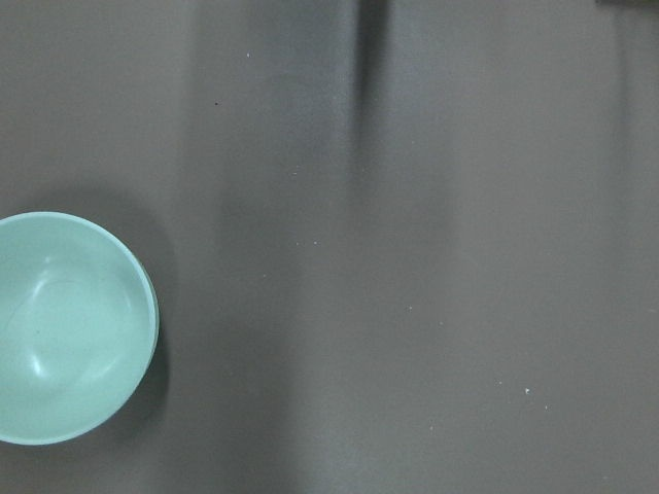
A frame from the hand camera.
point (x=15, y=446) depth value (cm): 32.5
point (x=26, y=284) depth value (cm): 32.2
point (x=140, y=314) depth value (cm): 31.8
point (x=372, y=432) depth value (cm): 33.1
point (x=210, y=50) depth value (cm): 35.2
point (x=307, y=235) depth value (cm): 34.2
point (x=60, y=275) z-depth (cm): 32.7
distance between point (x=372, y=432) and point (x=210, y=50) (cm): 30.0
